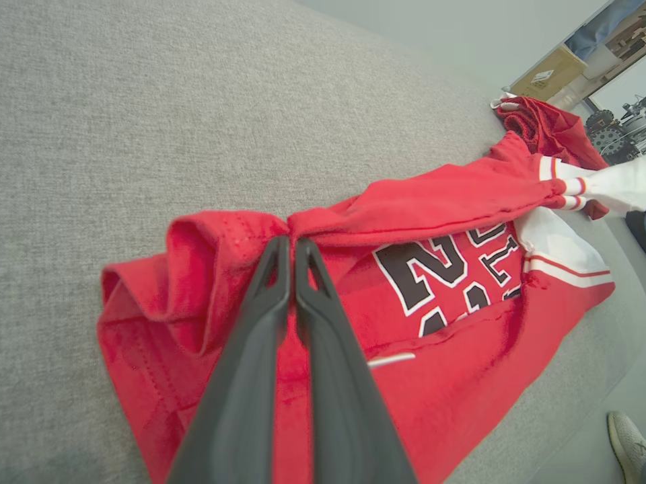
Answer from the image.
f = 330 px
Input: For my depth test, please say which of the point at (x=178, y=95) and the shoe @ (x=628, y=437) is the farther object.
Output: the shoe @ (x=628, y=437)
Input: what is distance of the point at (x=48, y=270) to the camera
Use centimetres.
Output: 10.4 centimetres
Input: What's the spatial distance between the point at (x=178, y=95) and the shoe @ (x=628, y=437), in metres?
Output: 1.176 metres
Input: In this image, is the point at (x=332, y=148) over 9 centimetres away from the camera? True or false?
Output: true
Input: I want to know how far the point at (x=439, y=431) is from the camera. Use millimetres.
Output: 166 millimetres
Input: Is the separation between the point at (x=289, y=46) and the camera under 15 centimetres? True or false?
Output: false
